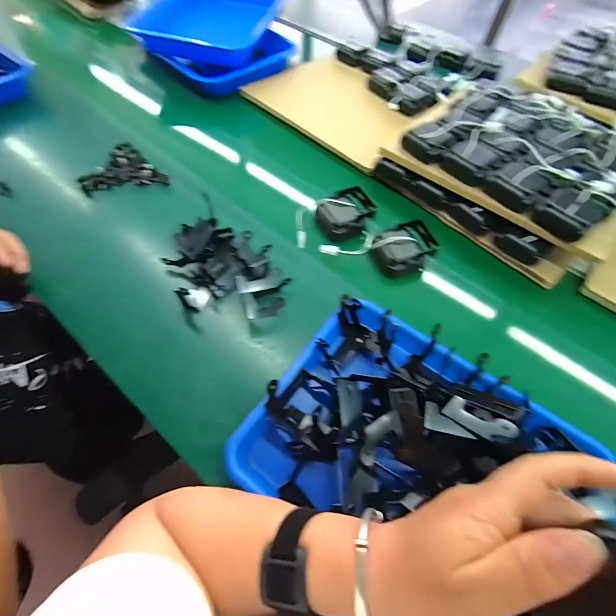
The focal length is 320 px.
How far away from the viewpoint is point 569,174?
461 mm

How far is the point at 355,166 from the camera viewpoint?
599 millimetres

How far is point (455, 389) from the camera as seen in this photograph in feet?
1.052

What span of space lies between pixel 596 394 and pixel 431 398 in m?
1.085

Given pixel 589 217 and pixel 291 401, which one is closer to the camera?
pixel 291 401

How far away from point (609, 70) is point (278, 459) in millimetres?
961

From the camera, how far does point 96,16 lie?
0.882m

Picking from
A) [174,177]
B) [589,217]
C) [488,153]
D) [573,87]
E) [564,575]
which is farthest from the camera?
[573,87]

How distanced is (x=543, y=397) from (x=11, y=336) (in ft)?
5.018

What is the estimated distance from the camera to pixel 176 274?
17.90 inches

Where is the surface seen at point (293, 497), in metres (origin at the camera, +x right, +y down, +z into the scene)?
(-0.013, 0.176, 0.301)

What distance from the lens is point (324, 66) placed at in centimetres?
79.4

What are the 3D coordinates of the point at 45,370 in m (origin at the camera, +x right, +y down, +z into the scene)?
(-0.393, 0.093, 0.484)

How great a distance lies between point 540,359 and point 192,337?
1.169 meters

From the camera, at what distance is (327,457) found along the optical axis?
331mm

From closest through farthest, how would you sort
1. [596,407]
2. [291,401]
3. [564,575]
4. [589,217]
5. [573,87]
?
[564,575]
[291,401]
[589,217]
[573,87]
[596,407]

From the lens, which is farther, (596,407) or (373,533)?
(596,407)

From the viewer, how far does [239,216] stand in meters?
0.534

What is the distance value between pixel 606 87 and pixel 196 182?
829mm

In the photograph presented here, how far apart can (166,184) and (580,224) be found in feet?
1.999

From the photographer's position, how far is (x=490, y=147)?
0.501m

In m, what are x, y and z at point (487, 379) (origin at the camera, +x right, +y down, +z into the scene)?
(0.198, 0.078, 0.356)
